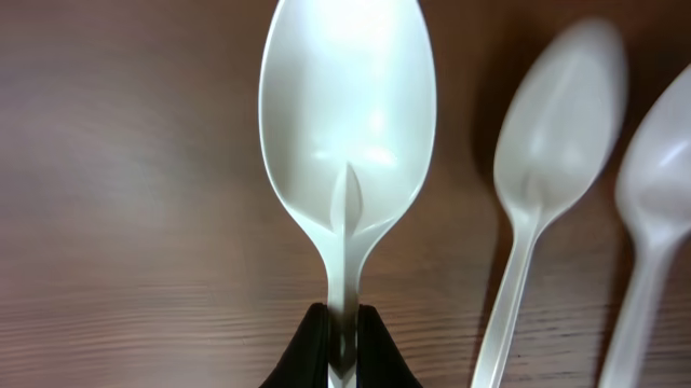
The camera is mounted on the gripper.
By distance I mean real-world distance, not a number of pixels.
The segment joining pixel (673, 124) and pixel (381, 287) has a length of 115 millimetres.
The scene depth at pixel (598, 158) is 115 millimetres.
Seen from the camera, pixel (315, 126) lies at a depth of 113 millimetres.
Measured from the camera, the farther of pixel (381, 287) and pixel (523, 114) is pixel (381, 287).
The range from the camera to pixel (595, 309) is 134 millimetres.
